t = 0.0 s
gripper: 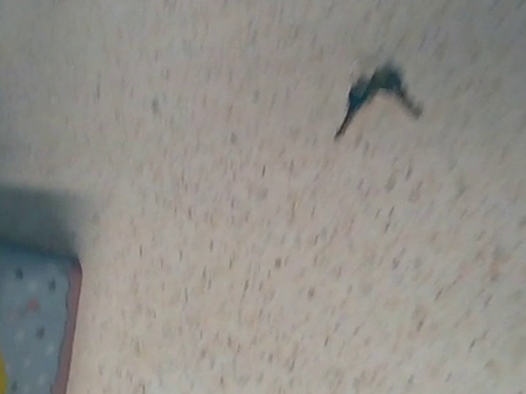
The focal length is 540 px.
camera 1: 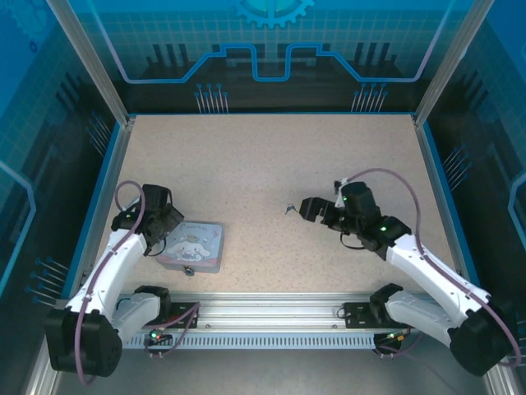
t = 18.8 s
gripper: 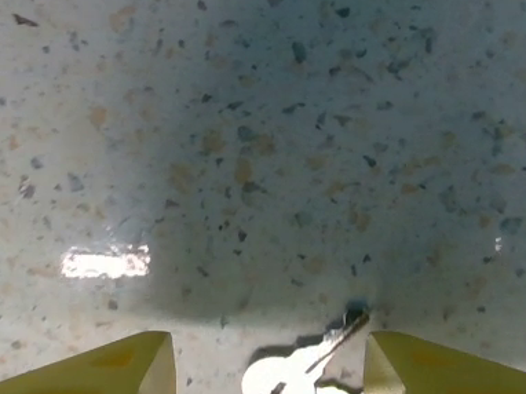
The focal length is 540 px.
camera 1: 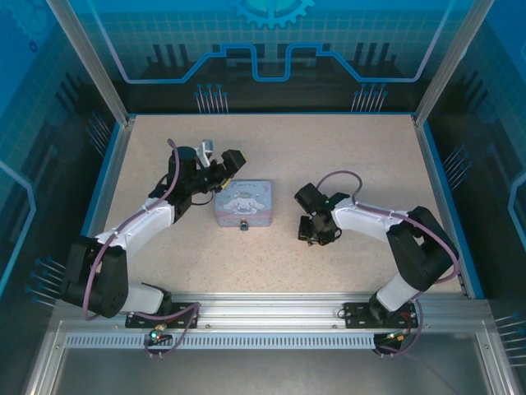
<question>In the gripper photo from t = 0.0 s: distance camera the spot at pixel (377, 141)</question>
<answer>248mm</answer>
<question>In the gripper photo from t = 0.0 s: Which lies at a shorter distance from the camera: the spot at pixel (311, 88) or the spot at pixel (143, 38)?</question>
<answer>the spot at pixel (311, 88)</answer>
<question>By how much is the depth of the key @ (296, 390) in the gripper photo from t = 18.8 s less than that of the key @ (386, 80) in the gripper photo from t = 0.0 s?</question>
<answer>140mm</answer>
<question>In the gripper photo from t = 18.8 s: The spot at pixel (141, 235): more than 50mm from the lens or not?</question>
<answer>yes</answer>
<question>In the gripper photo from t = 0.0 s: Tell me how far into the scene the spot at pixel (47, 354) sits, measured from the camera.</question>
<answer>355mm</answer>
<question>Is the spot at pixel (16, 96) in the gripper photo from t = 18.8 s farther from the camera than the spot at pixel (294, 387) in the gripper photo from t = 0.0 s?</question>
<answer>no</answer>
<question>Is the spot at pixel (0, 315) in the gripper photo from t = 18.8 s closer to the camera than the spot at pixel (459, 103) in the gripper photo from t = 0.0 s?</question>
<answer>yes</answer>
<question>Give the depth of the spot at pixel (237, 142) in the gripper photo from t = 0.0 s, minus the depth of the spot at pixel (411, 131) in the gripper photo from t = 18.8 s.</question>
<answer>214mm</answer>
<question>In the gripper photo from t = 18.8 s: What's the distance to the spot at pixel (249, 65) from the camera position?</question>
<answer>84mm</answer>
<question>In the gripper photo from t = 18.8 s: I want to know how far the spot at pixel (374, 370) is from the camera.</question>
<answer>89mm</answer>
